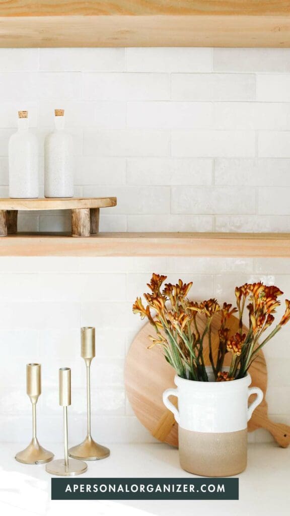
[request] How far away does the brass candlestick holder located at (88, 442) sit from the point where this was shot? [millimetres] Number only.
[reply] 1858
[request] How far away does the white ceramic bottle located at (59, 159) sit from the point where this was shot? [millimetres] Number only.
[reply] 1775
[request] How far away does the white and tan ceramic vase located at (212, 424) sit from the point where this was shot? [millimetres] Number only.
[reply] 1747
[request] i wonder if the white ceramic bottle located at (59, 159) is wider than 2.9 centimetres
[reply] Yep.
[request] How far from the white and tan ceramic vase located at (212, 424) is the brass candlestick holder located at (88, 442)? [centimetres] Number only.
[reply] 27.9
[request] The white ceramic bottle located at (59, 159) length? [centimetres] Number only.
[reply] 17.2
